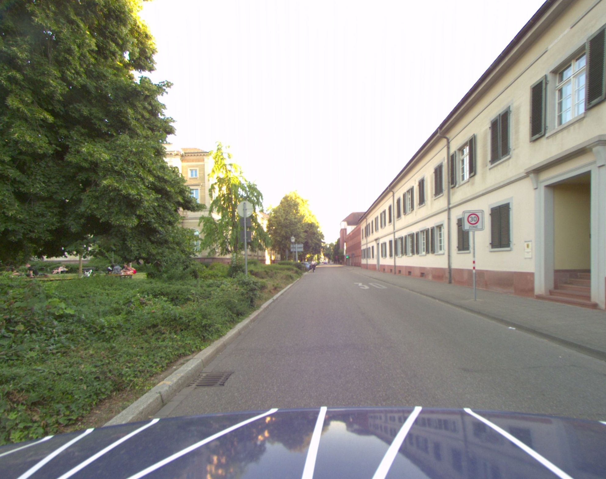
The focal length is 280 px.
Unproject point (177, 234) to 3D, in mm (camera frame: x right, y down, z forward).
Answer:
(-5312, -154, 12481)

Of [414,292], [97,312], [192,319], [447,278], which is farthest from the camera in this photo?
[447,278]

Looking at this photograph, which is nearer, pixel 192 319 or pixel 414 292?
pixel 192 319

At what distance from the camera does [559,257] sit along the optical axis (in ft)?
25.9

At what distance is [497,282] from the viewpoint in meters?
10.2

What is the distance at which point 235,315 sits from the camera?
7.10 metres

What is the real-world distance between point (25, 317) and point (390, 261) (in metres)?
27.1

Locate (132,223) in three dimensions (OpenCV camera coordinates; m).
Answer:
(-4.75, -0.40, 8.35)

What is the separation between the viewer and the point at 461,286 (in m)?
13.0

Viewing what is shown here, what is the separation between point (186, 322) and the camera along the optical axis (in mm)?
5175

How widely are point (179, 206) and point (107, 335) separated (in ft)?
25.4

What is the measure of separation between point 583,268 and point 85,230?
52.8 ft

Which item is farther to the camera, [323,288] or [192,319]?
[323,288]

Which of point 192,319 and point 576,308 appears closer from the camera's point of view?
point 192,319

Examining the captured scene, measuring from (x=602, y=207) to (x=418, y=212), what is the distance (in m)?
13.4

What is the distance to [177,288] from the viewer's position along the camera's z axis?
884 cm

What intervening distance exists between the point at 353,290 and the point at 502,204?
7.72m

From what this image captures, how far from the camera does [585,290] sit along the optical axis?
23.9ft

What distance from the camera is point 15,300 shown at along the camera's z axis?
459cm

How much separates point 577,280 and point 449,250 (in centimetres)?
652

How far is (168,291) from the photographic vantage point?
7514mm

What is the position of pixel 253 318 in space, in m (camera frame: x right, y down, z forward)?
(-1.38, 2.27, 7.92)

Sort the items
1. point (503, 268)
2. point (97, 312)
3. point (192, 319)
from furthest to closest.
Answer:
point (503, 268) > point (97, 312) > point (192, 319)
